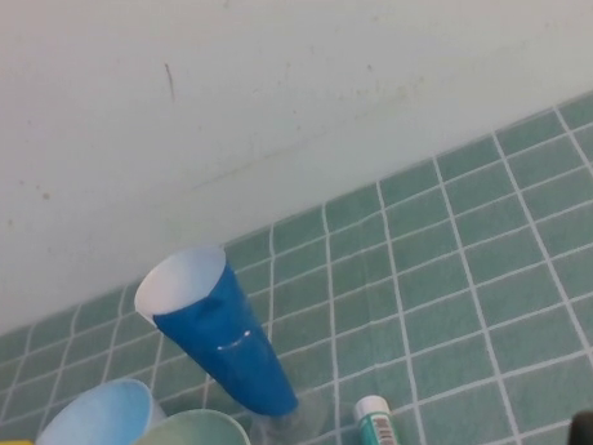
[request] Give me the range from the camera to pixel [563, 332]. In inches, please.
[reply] It's about 15.8 inches away.
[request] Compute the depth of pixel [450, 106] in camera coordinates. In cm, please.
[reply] Around 55.9 centimeters.
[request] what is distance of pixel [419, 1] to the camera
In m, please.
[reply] Approximately 0.515 meters.
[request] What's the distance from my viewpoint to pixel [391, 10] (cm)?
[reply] About 51.8 centimeters.
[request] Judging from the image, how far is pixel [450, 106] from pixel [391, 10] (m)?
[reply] ~0.084 meters
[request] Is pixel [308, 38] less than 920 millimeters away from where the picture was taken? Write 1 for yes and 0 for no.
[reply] 1
